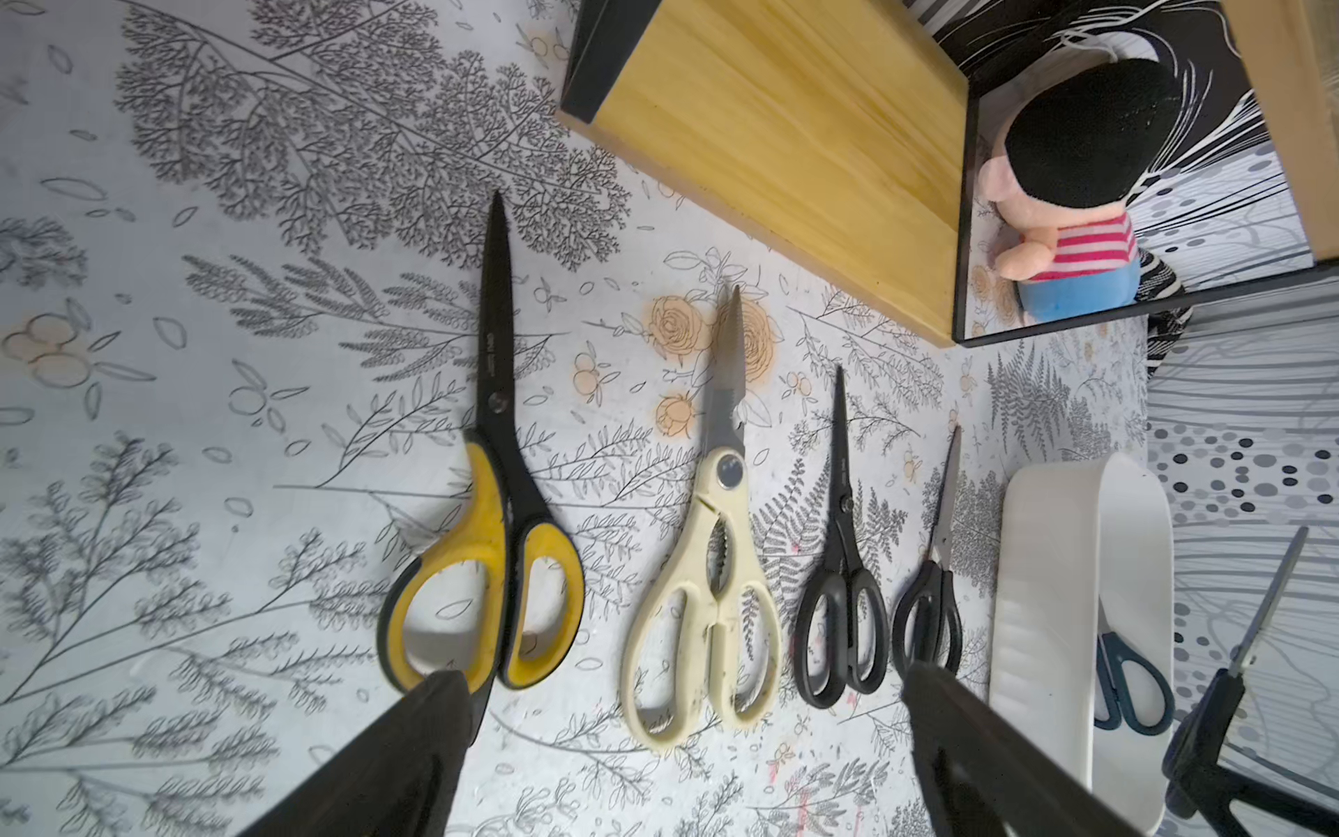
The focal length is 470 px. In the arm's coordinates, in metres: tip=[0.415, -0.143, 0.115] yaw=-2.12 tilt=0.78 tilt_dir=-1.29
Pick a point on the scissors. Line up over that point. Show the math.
Scissors: at (708, 635)
Where the gripper would land: (529, 582)
Offset right in the image ≈ 0.083 m
Offset up in the image ≈ -0.034 m
Image right, in the arm's axes = (cos(yaw), sin(yaw)) = (cos(-2.12), sin(-2.12)) = (-0.522, -0.853)
Image up, in the arm's axes = (-sin(yaw), cos(yaw)) = (0.853, -0.522)
Move = offset right * image right + offset up * image up = 0.083 * (-0.522, -0.853) + (-0.034) * (0.853, -0.522) = (-0.072, -0.053) m
Target = tip + move = (0.415, -0.143) + (-0.072, -0.053) = (0.343, -0.196) m
Length of the move = sqrt((-0.072)^2 + (-0.053)^2) = 0.089 m
Lined up before the move (within 0.02 m)? 0.089 >= 0.02, so no
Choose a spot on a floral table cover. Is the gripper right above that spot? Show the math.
Floral table cover: at (258, 158)
Where the gripper would land: (529, 582)
Offset right in the image ≈ -0.085 m
Offset up in the image ≈ 0.129 m
Image right, in the arm's axes = (cos(yaw), sin(yaw)) = (cos(-2.12), sin(-2.12)) = (-0.522, -0.853)
Image up, in the arm's axes = (-sin(yaw), cos(yaw)) = (0.853, -0.522)
Move = offset right * image right + offset up * image up = -0.085 * (-0.522, -0.853) + 0.129 * (0.853, -0.522) = (0.154, 0.005) m
Target = tip + move = (0.415, -0.143) + (0.154, 0.005) = (0.569, -0.138) m
Length of the move = sqrt(0.154^2 + 0.005^2) = 0.154 m
Lined up (within 0.02 m)? 0.154 >= 0.02, so no
